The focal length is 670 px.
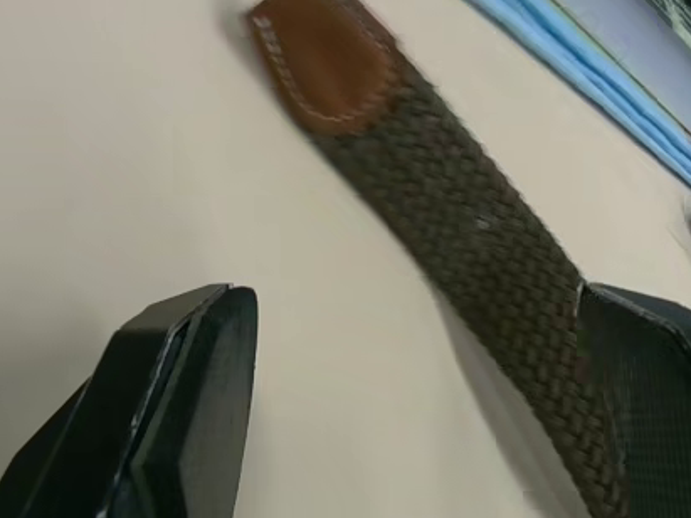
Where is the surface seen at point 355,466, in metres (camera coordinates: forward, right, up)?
(0.122, 0.002, -0.039)

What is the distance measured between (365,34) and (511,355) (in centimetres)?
8.6

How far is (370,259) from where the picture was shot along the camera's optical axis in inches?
6.17

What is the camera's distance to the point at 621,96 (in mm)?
326

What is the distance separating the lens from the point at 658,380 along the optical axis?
0.073 meters

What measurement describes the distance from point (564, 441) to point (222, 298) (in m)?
0.103

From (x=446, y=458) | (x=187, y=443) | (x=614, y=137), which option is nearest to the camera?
(x=187, y=443)

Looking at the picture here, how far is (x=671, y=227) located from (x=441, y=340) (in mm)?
202

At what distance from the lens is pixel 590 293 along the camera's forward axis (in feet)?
0.312

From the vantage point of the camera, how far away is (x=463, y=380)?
0.156 m

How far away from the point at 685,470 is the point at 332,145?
11.5 cm

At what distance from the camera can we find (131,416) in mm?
63

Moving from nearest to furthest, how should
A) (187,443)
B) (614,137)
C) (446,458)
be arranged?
(187,443), (446,458), (614,137)

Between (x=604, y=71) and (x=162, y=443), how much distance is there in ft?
1.022

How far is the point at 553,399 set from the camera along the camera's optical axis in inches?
6.08

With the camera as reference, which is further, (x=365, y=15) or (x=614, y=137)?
(x=614, y=137)

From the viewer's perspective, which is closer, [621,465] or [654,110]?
[621,465]

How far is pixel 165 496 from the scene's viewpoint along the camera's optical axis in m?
0.061

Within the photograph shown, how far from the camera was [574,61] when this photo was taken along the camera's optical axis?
30.6 cm

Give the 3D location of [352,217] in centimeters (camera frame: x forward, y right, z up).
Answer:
(15.9, 0.2, 1.0)

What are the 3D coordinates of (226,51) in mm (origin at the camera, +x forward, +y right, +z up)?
(159, -28, 49)

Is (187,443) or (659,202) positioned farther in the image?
(659,202)
